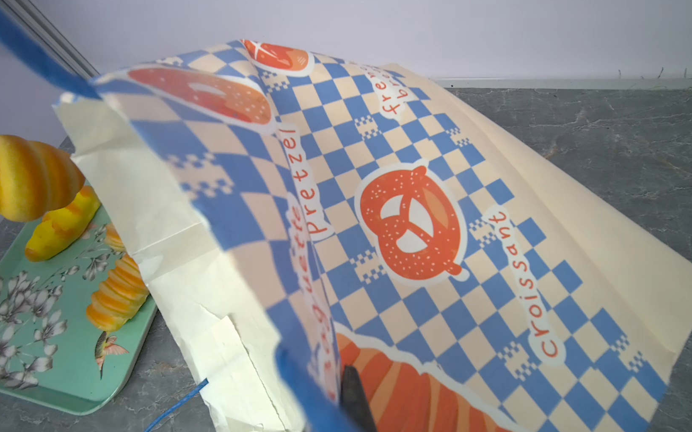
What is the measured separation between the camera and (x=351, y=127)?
176 millimetres

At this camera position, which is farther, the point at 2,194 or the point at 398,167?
the point at 2,194

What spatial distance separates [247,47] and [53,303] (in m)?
0.473

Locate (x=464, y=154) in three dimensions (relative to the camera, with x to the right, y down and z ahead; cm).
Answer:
(7.7, -3.7, 18.9)

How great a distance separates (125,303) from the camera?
1.108 feet

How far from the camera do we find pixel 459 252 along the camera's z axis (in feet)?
0.507

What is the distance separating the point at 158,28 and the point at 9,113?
0.341 m

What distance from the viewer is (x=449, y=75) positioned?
0.483 meters

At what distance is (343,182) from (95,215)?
506 mm

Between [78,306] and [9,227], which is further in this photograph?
[9,227]

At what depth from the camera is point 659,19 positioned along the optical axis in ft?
1.235

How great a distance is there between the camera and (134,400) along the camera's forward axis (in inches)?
12.67

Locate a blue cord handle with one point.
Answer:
[323,412]

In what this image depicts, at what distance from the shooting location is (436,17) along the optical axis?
422 millimetres

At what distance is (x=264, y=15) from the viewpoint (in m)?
0.467

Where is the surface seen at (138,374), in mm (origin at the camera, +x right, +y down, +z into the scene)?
(-252, 180, 335)

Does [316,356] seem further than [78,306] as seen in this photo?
No

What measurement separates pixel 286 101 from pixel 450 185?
108mm
